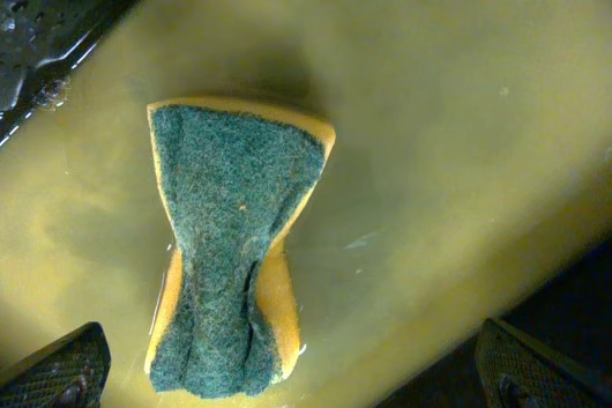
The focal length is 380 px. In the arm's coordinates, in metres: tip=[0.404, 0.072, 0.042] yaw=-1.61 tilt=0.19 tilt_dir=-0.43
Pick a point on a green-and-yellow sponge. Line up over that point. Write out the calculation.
Green-and-yellow sponge: at (228, 250)
Where the gripper would land: (284, 273)
Offset right in the picture ≈ -0.018 m
Offset up in the picture ≈ 0.016 m
Picture right, in the arm's axes = (cos(yaw), sin(yaw)) = (cos(-1.61), sin(-1.61)) = (-0.039, -0.999)
Picture up, in the arm's axes = (-sin(yaw), cos(yaw)) = (0.999, -0.039)
Move = offset right × picture right + offset up × picture up = -0.018 × (-0.039, -0.999) + 0.016 × (0.999, -0.039) = (0.017, 0.017) m
Target = tip + move = (0.404, 0.072) + (0.017, 0.017) = (0.421, 0.089) m
Length of the move = √(0.017² + 0.017²) = 0.024 m
Lined up before moving (within 0.02 m)? 0.024 ≥ 0.02, so no
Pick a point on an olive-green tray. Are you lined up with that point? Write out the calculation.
Olive-green tray: at (468, 138)
Where the gripper would land: (284, 273)
Offset right in the picture ≈ 0.065 m
Offset up in the picture ≈ 0.047 m
Picture right, in the arm's axes = (cos(yaw), sin(yaw)) = (cos(-1.61), sin(-1.61)) = (-0.039, -0.999)
Picture up, in the arm's axes = (-sin(yaw), cos(yaw)) = (0.999, -0.039)
Move = offset right × picture right + offset up × picture up = 0.065 × (-0.039, -0.999) + 0.047 × (0.999, -0.039) = (0.044, -0.067) m
Target = tip + move = (0.404, 0.072) + (0.044, -0.067) = (0.448, 0.005) m
Length of the move = √(0.044² + (-0.067)²) = 0.080 m
Lined up (within 0.02 m)? 0.080 ≥ 0.02, so no
